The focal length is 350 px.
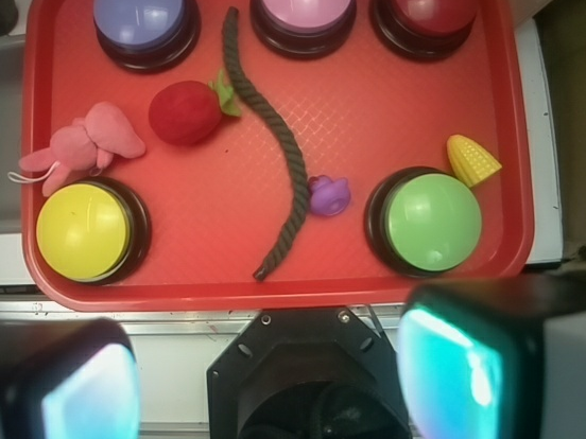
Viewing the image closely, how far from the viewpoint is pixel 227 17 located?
0.958ft

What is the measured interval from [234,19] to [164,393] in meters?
0.334

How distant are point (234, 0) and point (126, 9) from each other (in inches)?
3.66

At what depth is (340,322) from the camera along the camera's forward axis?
29.2 cm

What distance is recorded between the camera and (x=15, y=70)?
295mm

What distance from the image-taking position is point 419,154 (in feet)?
1.008

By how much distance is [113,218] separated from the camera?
0.816ft

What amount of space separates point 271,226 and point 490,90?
23.3 cm

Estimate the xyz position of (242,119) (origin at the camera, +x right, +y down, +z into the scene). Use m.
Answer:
(-0.043, -0.086, 0.297)

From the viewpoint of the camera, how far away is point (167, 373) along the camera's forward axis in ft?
0.985

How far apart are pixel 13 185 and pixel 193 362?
0.760 feet

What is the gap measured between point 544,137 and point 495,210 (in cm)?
9.4

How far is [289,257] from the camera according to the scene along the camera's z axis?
0.297 m

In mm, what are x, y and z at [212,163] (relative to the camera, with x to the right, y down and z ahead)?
(-68, -47, 294)

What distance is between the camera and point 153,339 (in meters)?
0.300

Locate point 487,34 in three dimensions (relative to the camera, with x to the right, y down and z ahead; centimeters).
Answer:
(17.9, -16.9, 31.1)

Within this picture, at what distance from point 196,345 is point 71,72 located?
266 mm

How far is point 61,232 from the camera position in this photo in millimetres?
244
